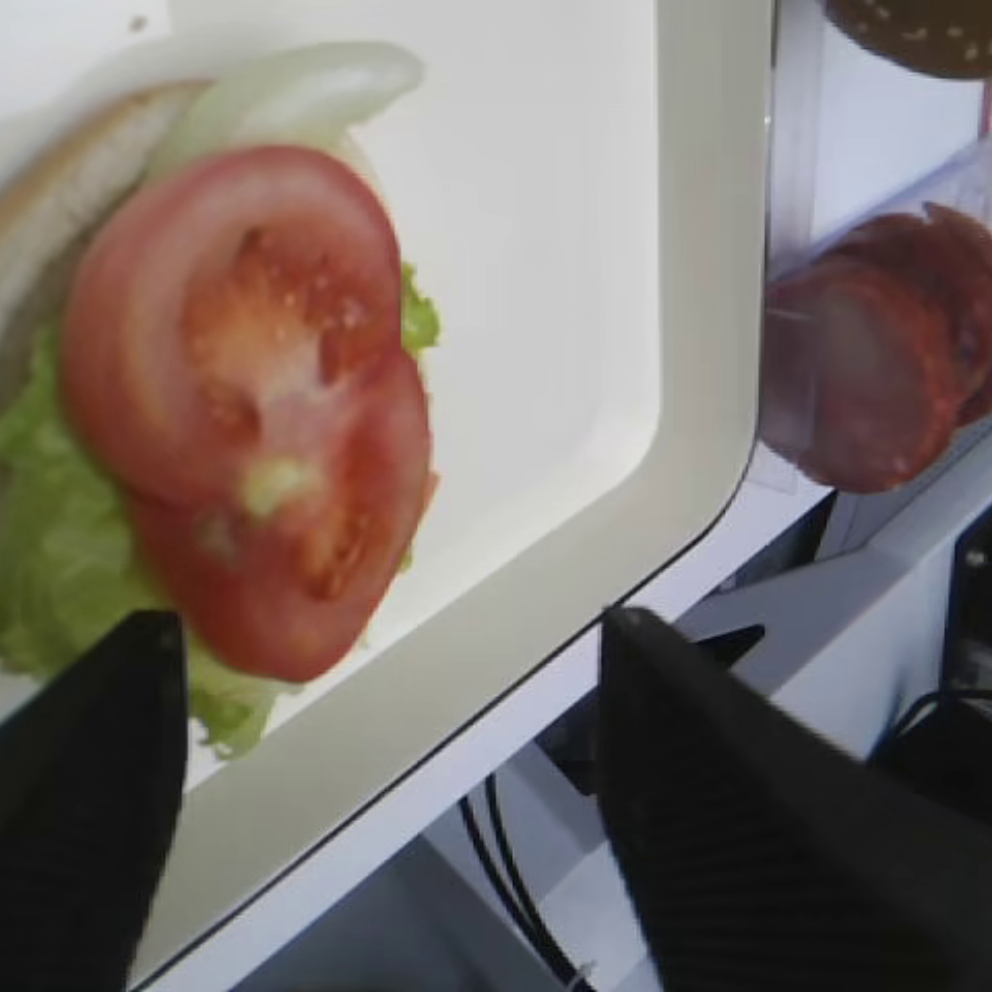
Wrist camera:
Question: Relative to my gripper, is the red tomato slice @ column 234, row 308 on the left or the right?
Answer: left

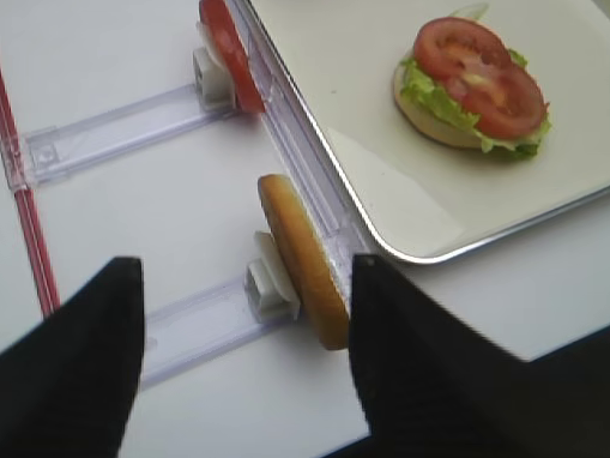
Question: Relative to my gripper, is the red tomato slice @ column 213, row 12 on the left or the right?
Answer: left

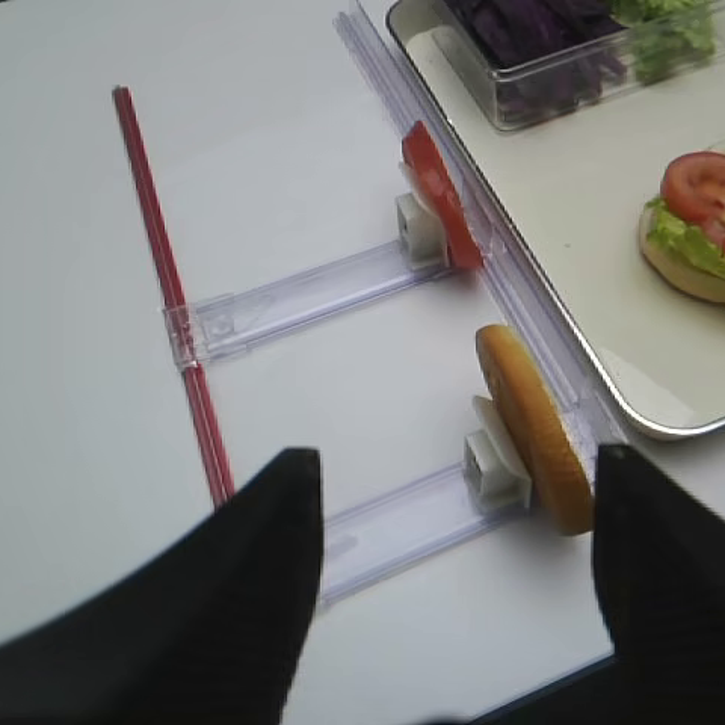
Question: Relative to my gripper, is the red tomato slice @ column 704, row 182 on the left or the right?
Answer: right

